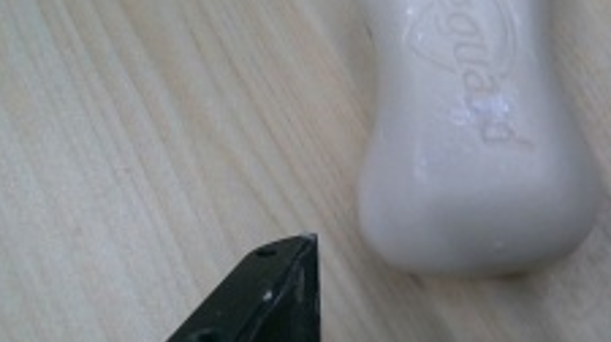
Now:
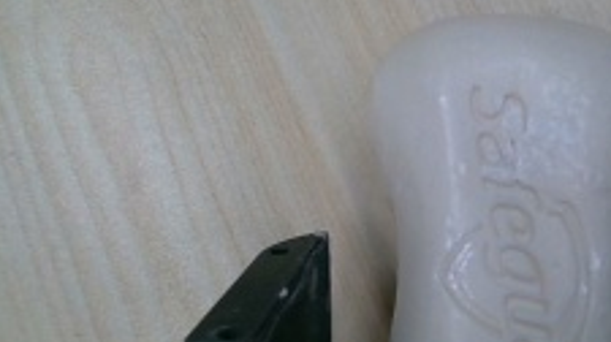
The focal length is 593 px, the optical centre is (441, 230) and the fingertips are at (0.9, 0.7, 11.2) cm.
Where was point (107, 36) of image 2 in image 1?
out of view
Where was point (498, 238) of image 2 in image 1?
[445, 10]
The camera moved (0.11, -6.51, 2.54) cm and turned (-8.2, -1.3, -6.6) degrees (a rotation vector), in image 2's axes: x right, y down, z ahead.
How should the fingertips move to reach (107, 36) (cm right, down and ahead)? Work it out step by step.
In image 1: out of view, so can't triangulate
Estimated depth ~ 12.4 cm
Right of the camera = (x - centre x) * depth / focal length = (107 - 441) * 12.4 / 593 = -7.0 cm
Down from the camera = (y - centre y) * depth / focal length = (36 - 230) * 12.4 / 593 = -4.1 cm
Offset = (right, down, depth) - fingertips = (-7.0, -4.1, 12.4) - (0.9, 0.7, 11.2) = (-7.9, -4.8, 1.2) cm
Would closing now pinch that exact spot? no
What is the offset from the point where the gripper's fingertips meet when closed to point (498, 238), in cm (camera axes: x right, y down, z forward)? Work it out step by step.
In image 1: (445, 10)
Lens distortion: small
Without the rotation = (445, 10) rotated by (8.2, 1.3, 6.6) degrees = (491, -90)
Parallax in y = -90 - 238 = -328 px
Pixels from centre = -90 - 230 = -320 px
Depth = (focal length * move down - pixels from centre * move ahead) / parallax = (593 * (-6.51) - (-320) * 2.54) / (-328) = (-3860.43 - (-812.8)) / (-328) = -3047.63 / (-328) = 9.3 cm
Right of the camera = (x - centre x) * depth / focal length = (498 - 441) * 9.3 / 593 = 0.9 cm
Down from the camera = (y - centre y) * depth / focal length = (238 - 230) * 9.3 / 593 = 0.1 cm
Offset = (right, down, depth) - fingertips = (0.9, 0.1, 9.3) - (0.9, 0.7, 11.2) = (0.0, -0.6, -1.9) cm
Would closing now pinch that exact spot? maybe
